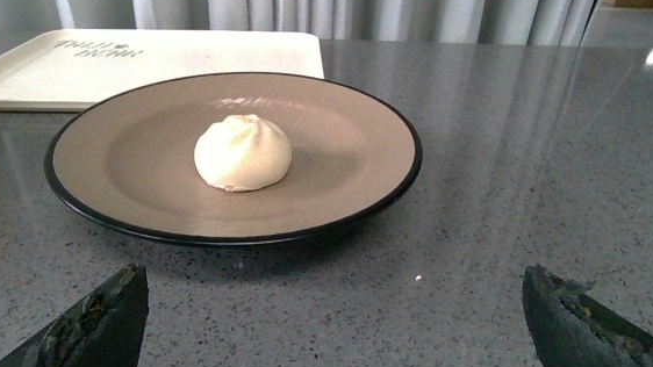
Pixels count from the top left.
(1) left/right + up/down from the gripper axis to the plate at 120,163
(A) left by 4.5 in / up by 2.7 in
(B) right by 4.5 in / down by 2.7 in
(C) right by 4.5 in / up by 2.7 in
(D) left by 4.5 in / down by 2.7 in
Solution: D
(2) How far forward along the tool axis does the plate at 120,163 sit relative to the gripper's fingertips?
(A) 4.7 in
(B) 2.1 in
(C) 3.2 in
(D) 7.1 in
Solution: D
